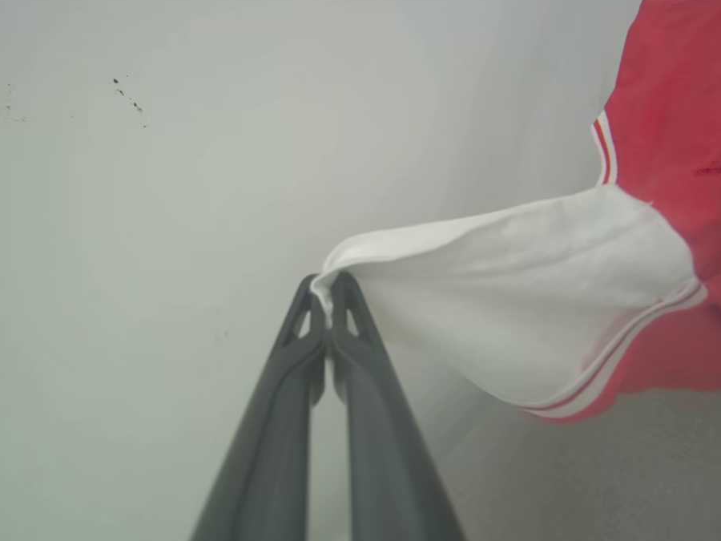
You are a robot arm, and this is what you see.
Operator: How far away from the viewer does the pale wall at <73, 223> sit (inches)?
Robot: Approximately 13.9 inches.
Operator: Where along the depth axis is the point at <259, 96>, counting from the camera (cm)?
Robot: Somewhere near 39.0 centimeters.
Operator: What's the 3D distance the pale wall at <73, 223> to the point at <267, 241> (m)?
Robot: 0.187 meters
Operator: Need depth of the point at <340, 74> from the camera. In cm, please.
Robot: 41.7 centimeters or so.
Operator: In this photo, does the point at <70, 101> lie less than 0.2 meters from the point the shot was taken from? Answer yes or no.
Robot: no
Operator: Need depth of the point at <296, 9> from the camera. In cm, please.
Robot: About 37.9 centimeters.
